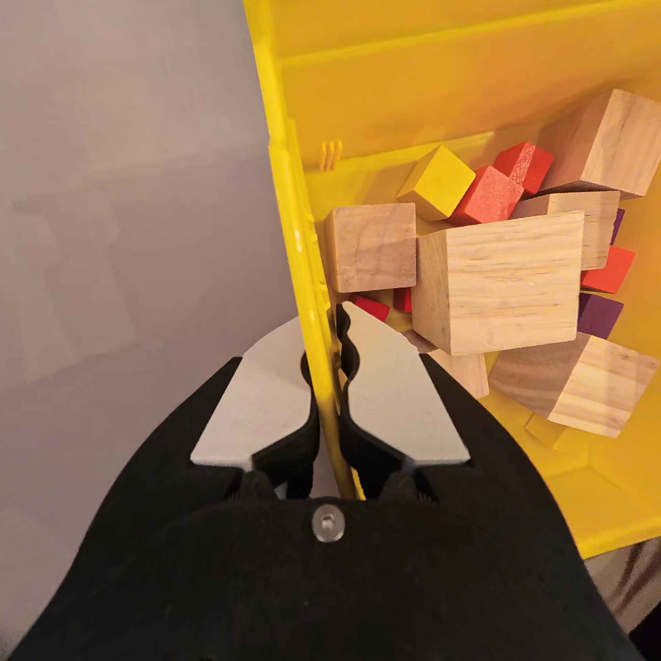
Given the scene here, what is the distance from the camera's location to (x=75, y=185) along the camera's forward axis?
145 millimetres

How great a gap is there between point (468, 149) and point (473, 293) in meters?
0.099

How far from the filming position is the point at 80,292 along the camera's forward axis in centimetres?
15.7

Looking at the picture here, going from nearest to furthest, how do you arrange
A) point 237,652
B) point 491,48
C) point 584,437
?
1. point 237,652
2. point 491,48
3. point 584,437

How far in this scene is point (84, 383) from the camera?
0.555 ft

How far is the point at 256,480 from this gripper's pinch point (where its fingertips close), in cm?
9.6

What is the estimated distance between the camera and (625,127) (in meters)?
0.134

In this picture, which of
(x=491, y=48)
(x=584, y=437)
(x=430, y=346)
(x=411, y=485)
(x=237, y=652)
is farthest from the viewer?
(x=584, y=437)

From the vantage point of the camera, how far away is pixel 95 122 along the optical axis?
0.140 metres

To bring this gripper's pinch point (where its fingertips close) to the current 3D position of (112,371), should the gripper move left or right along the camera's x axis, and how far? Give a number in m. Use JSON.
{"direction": "left", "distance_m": 0.134}

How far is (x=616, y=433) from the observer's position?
6.33 inches

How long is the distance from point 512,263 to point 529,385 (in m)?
0.092

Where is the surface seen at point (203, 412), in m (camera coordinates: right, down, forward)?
(-0.034, 0.022, 0.074)

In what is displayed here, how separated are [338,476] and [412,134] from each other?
167 mm

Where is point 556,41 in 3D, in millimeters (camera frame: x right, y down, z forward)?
(89, -113, 109)

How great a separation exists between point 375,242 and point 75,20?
174 mm

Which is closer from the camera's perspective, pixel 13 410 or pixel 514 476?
pixel 514 476

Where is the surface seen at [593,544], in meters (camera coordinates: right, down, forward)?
(0.167, 0.136, 0.176)

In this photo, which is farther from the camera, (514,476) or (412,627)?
(514,476)

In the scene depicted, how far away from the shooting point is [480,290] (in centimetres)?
12.4

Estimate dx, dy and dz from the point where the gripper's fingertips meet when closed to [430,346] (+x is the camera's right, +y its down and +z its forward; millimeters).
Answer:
(58, 19, 18)

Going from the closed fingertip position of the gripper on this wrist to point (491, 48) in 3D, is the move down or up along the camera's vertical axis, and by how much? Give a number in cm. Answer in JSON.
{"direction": "up", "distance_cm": 9.8}

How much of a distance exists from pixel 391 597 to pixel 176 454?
0.051 m

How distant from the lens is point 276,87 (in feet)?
0.241

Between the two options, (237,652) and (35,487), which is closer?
(237,652)

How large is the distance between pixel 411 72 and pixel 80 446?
10.60 inches

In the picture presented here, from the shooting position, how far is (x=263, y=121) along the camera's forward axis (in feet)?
0.488
